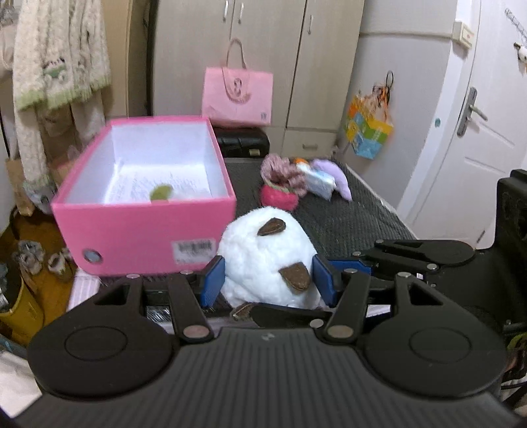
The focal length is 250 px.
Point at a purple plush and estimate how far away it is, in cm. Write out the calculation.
Location: (328, 167)
Opposite edges: (318, 159), (351, 192)
Apparent size = sqrt((351 - 318)^2 + (192 - 159)^2) = 47 px
Actual size ≈ 9.5 cm
Depth = focal length * actual size / apparent size = 250 * 9.5 / 47 = 50.5 cm
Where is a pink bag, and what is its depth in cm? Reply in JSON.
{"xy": [236, 95], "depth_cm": 101.1}
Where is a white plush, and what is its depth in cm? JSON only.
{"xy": [253, 257], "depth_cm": 14.1}
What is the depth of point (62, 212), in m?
0.184
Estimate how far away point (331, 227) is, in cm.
41.2
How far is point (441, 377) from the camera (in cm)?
3.4
